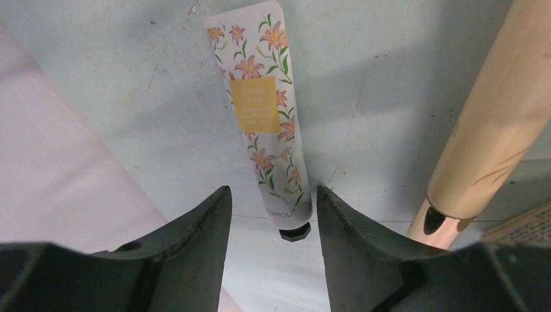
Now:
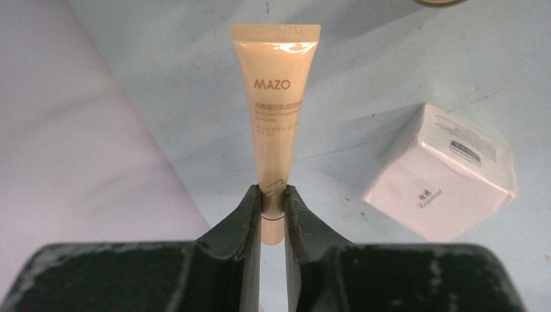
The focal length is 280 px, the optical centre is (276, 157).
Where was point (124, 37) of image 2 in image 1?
[40, 15]
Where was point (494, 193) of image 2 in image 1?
out of view
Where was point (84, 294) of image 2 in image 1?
on the gripper
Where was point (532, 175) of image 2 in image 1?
out of view
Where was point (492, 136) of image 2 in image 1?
out of view
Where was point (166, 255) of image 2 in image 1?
on the gripper
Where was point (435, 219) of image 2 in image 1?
out of view
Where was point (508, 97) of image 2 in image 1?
out of view
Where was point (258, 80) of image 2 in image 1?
moved
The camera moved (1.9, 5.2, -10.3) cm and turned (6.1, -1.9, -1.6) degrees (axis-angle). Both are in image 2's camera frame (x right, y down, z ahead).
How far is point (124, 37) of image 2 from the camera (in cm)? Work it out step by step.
Match in image 1: (40, 15)
Lens distortion: small
With the camera's turn undone = (40, 15) rotated by (-6.1, 1.9, 1.6) degrees = (69, 48)
Parallax in x = 69 − 124 = -55 px
Pixels from centre = 69 − 276 = -207 px
Depth = (focal length × move right − pixels from centre × move ahead) ÷ parallax = (280 × 1.9 − (-207) × (-10.3)) ÷ (-55) = (532 − 2132.1) ÷ (-55) = -1600.1 ÷ (-55) = 29.1 cm
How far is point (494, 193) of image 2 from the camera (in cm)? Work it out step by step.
Match in image 1: out of view, so can't triangulate
Estimated depth ≈ 13.6 cm
